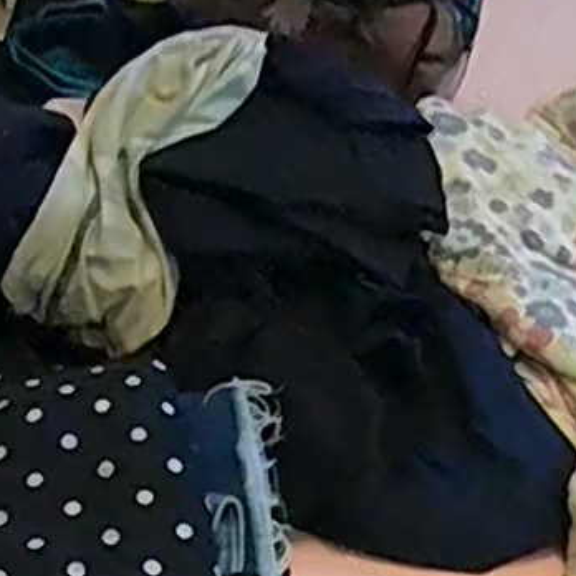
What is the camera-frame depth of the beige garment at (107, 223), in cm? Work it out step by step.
Edge pixels: (214, 25), (90, 348)
Real size across the line of sight ≈ 26.1 cm
Size in pixels = √((214 - 90)² + (348 - 25)²) = 346 px
Focal length ≈ 1020 px
Distance from the camera = focal length · real size / size in pixels = 1020 · 26.1 / 346 = 76.9 cm
